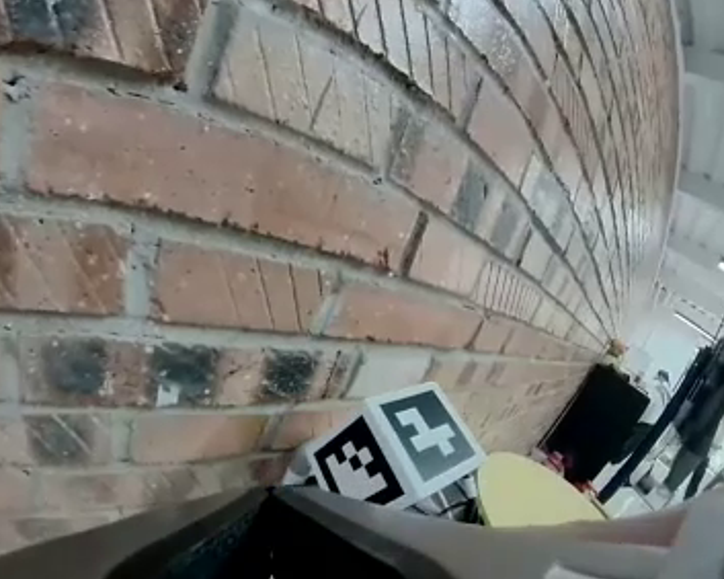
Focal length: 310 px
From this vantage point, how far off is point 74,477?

12.8cm

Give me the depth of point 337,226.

19.8cm

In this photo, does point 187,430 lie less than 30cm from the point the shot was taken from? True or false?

true

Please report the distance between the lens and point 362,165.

19.3cm

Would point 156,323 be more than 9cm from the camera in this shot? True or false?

true

